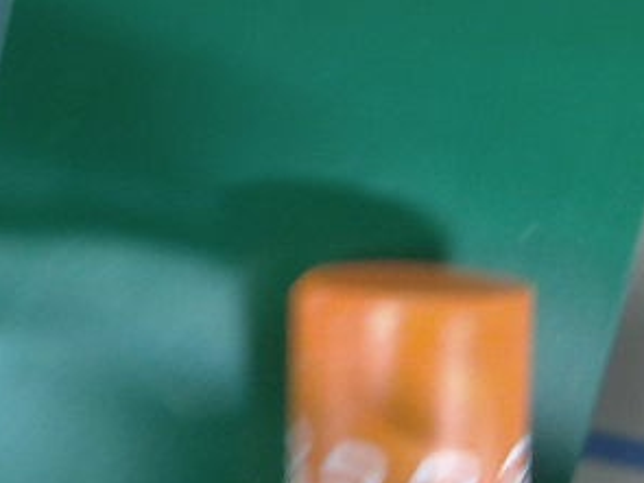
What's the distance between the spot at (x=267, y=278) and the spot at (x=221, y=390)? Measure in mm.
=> 26 millimeters.
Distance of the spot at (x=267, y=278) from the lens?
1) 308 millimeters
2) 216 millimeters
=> 2
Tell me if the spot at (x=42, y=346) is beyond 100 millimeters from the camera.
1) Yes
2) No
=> 1
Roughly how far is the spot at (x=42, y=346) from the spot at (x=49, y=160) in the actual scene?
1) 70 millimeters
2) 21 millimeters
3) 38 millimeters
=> 3
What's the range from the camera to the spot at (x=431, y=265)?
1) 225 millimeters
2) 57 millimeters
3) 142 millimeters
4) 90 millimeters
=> 1
